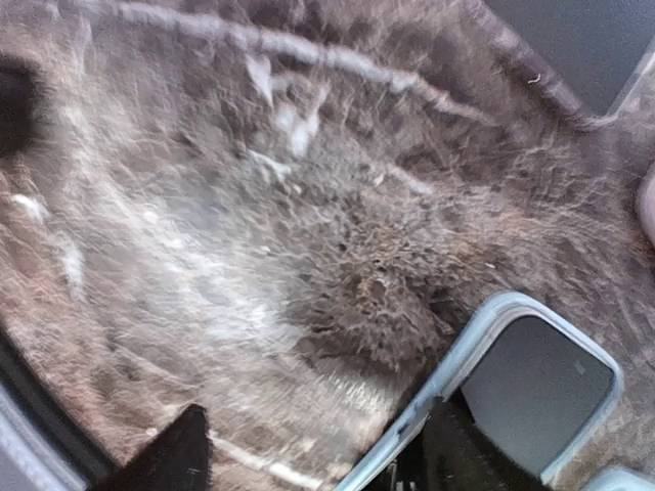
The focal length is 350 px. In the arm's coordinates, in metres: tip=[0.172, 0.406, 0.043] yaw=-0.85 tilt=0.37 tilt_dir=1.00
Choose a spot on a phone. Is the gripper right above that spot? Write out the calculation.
Phone: pixel (583, 53)
Going straight down, the gripper lands at: (329, 374)
Gap right in the image: about 0.100 m
Gap up in the image: about 0.124 m
Image right, in the arm's axes = (cos(yaw), sin(yaw)) = (cos(-0.85), sin(-0.85)) = (0.660, -0.751)
Image up, in the arm's axes = (-sin(yaw), cos(yaw)) = (0.751, 0.660)
Move = gap right * image right + gap up * image up = 0.100 * (0.660, -0.751) + 0.124 * (0.751, 0.660) = (0.159, 0.007) m
New position = tip + move = (0.172, 0.406) + (0.159, 0.007) = (0.331, 0.413) m
Length of the move = sqrt(0.159^2 + 0.007^2) = 0.159 m
Lined up (within 0.02 m)? 0.159 >= 0.02, so no
